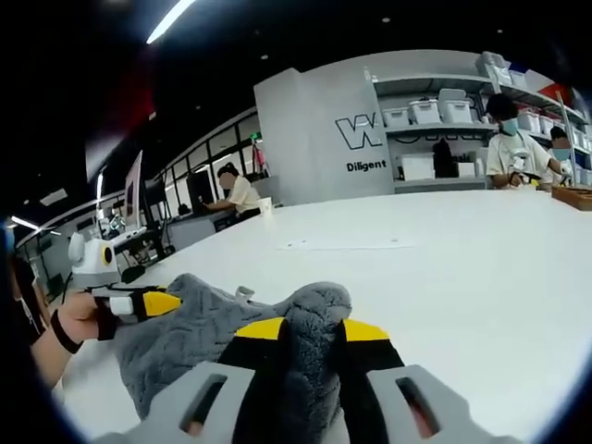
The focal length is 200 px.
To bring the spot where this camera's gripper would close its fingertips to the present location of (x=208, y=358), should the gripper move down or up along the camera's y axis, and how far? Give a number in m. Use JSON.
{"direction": "down", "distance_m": 0.029}

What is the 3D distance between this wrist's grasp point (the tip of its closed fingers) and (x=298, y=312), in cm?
2.1

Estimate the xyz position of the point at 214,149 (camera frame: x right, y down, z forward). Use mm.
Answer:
(-2150, -1914, 3905)

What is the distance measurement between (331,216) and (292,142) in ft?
7.149

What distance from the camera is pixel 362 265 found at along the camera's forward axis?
11.50 inches

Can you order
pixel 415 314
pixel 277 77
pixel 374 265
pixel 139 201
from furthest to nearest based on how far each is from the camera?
pixel 277 77, pixel 139 201, pixel 374 265, pixel 415 314

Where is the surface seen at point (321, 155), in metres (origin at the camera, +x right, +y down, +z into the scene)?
(0.204, -1.036, 2.535)

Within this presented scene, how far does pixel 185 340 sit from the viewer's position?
11.0 cm

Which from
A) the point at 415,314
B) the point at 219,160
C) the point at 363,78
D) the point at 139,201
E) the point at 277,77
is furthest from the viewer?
the point at 219,160

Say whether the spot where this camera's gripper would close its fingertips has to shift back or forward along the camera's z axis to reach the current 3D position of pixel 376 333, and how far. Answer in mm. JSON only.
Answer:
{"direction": "back", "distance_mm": 41}

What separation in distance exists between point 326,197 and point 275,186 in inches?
29.49

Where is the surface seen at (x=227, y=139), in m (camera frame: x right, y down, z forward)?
(-1.737, -2.021, 3.686)

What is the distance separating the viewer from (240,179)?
6.561ft

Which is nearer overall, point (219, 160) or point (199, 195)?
point (199, 195)

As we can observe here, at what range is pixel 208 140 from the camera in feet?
12.719

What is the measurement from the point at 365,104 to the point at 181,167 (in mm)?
4927

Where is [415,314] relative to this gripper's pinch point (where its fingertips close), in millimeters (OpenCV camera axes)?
(99, 28, 35)

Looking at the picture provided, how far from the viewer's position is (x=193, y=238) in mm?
2151

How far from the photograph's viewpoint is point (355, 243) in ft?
1.240

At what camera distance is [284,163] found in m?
2.608

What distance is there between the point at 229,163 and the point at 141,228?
185.5cm

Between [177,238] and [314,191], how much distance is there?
2.036m

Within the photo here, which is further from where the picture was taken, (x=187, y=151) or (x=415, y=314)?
(x=187, y=151)

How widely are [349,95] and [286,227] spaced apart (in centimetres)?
240.6

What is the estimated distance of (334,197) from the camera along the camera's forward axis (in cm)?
269.2

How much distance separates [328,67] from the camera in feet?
6.668
